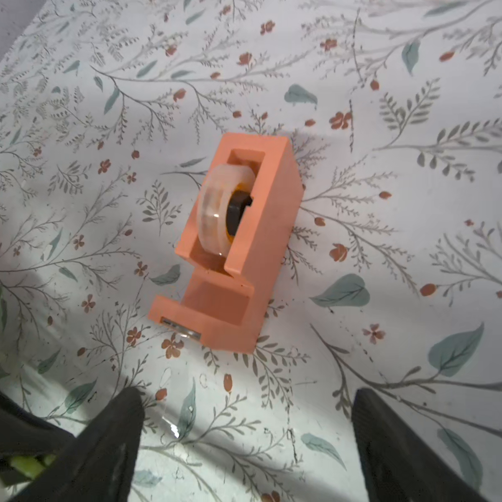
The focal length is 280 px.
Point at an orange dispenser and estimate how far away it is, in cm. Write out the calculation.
Location: (239, 227)
Edges: (197, 340), (281, 137)
Size in pixels = √((281 − 197)² + (340 − 137)²) = 220 px
Physical size ≈ 11.0 cm
Depth = focal length × physical size / size in pixels = 280 × 11.0 / 220 = 14.0 cm
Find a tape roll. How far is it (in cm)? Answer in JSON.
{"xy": [227, 178], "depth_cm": 14.6}
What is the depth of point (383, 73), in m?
0.220
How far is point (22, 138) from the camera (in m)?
0.376
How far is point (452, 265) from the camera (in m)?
0.160
